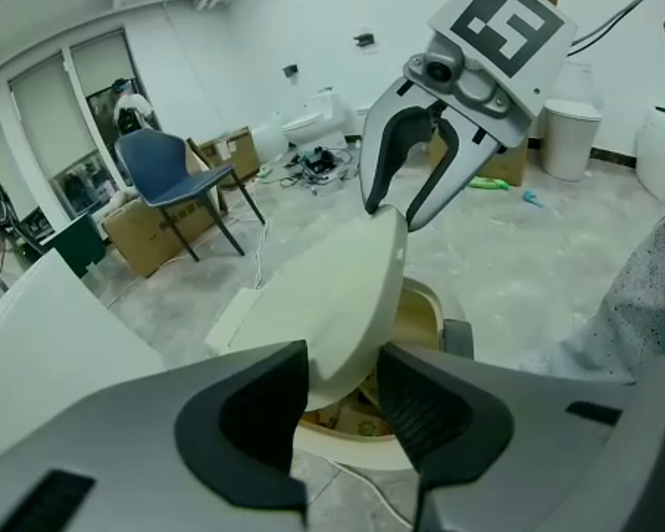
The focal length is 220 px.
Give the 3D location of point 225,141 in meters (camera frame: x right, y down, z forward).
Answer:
(-1.098, -1.230, 1.935)

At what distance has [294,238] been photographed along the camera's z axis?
118.2 cm

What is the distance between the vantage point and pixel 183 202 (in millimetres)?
936

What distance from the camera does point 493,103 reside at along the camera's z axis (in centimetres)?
10.6

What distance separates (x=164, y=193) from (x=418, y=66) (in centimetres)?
142.3

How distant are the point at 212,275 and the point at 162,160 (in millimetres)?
742

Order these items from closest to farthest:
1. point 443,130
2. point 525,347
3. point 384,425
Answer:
1. point 443,130
2. point 384,425
3. point 525,347

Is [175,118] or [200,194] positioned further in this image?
[175,118]

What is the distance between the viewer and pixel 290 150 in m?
2.803

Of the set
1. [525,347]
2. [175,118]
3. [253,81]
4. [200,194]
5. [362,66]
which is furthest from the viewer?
[253,81]

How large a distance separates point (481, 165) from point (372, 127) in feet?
0.298

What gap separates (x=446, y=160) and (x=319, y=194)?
1.454 metres

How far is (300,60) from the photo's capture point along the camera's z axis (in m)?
2.042

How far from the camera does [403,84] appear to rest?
0.137 meters

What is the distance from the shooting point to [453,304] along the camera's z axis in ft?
2.168

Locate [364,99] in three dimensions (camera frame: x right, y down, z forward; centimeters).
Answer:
(33.2, -178.9, 199.1)

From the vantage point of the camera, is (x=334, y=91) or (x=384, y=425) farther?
(x=334, y=91)

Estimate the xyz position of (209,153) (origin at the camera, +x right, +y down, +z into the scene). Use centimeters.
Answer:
(-128.3, -112.7, 196.9)

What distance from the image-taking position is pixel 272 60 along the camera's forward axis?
2.240 m

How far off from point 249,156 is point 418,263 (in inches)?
87.68

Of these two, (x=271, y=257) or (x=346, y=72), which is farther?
(x=346, y=72)

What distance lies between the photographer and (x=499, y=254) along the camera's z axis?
0.735 m

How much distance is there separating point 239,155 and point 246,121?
4.845 feet
